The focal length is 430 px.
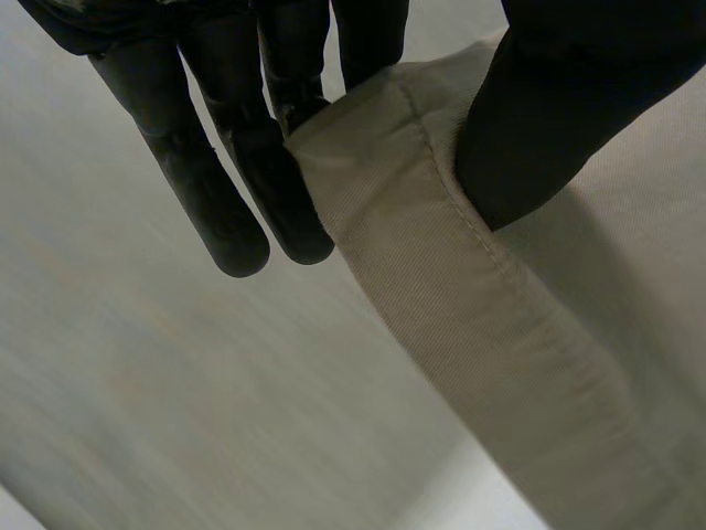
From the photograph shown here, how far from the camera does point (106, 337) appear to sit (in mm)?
564

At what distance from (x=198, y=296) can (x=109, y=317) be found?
116 mm

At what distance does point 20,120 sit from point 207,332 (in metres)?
0.39

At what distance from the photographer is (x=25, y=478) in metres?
0.54

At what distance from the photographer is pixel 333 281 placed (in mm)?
607

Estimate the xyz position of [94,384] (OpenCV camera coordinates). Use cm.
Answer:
(-33.6, 15.0, 55.6)

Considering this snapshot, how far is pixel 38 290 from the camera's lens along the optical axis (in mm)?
562

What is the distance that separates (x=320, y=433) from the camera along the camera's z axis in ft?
1.91

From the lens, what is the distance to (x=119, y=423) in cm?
55.4

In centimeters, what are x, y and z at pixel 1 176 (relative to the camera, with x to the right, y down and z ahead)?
(-47.1, -12.4, 57.4)

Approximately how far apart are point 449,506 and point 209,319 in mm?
401

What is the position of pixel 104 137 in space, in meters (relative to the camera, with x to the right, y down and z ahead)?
(-0.345, -0.181, 0.593)

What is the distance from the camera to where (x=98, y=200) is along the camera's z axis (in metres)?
0.58

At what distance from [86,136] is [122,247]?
0.17 metres

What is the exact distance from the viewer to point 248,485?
563 millimetres

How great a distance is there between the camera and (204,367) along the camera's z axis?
1.882 ft

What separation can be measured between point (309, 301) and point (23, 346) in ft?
1.22

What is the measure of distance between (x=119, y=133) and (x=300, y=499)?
55.6 cm
